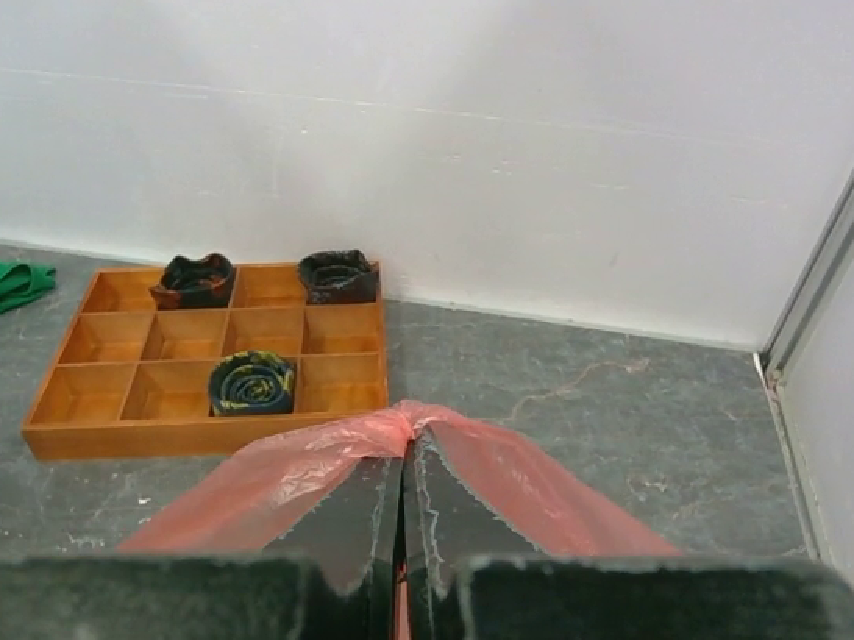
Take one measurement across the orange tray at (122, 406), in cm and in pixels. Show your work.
Physical size ≈ 34.3 cm
Edge pixels: (51, 365), (385, 354)
Apparent size = √((385 − 51)² + (365 − 354)²) = 334 px
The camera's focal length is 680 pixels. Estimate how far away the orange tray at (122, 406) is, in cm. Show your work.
Depth = focal length × physical size / apparent size = 680 × 34.3 / 334 = 69.8 cm
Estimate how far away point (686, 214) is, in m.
0.733
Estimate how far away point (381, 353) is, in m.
0.703
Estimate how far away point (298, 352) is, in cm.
72.8
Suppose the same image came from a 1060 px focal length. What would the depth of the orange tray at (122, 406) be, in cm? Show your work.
Depth = focal length × physical size / apparent size = 1060 × 34.3 / 334 = 108.9 cm
